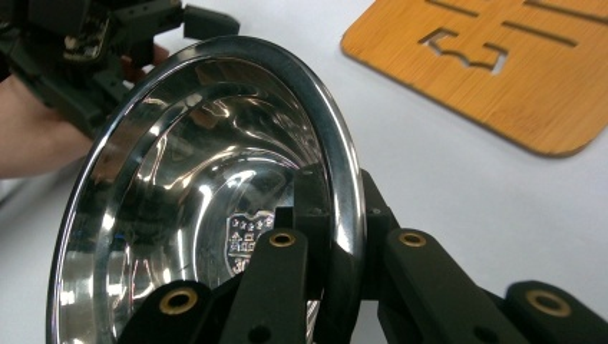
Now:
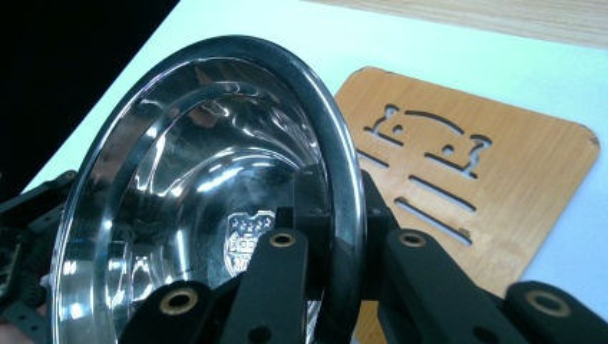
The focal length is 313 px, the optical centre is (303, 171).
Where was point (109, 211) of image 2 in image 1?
moved
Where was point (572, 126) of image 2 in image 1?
out of view
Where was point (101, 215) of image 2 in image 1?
moved
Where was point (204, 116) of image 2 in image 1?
moved
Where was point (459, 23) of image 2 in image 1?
out of view
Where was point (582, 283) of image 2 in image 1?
out of view
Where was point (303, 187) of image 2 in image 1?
on the gripper
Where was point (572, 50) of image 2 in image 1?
out of view
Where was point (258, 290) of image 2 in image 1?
on the gripper
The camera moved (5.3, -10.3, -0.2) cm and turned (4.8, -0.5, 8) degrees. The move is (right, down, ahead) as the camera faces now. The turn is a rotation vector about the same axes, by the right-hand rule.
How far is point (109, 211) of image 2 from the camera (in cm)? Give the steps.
Match in image 1: it moved, so can't triangulate
Depth ≈ 16.2 cm
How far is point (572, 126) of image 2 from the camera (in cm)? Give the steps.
Match in image 1: out of view, so can't triangulate
Depth ≈ 14.3 cm
